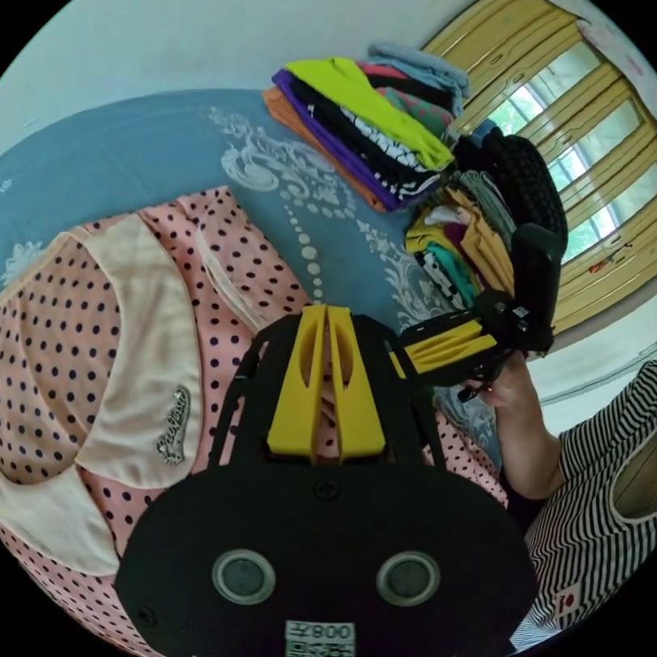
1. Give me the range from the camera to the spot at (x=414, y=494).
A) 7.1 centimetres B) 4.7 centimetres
B) 4.7 centimetres
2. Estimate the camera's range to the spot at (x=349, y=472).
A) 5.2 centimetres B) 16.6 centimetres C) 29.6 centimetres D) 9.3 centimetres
A) 5.2 centimetres
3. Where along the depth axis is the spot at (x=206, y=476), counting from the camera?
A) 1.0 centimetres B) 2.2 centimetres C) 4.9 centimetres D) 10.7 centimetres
C) 4.9 centimetres
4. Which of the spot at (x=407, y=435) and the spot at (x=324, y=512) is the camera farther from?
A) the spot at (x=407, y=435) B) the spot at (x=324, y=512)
A) the spot at (x=407, y=435)
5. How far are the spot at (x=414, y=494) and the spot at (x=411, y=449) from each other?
1.7 centimetres.
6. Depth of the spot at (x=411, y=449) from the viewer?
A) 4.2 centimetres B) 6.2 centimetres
B) 6.2 centimetres
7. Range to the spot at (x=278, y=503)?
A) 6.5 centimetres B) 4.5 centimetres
B) 4.5 centimetres
